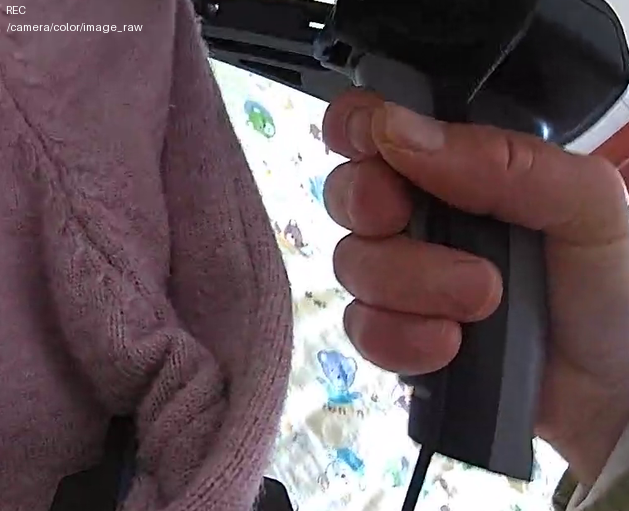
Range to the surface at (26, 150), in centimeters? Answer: Estimated at 11.9cm.
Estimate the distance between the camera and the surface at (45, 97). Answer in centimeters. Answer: It's about 12.3cm away.
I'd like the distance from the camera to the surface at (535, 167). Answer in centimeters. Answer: Estimated at 9.3cm.
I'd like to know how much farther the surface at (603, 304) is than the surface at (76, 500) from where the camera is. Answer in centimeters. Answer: I'd say 2.5cm.
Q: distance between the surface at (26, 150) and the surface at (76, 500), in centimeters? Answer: ~9.1cm
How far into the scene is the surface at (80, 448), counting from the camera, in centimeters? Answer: About 10.8cm from the camera.
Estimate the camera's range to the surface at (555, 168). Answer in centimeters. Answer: Maybe 9.3cm.
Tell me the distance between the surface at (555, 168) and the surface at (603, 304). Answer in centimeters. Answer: Estimated: 3.5cm.
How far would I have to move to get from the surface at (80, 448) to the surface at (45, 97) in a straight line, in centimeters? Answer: That's roughly 9.6cm.
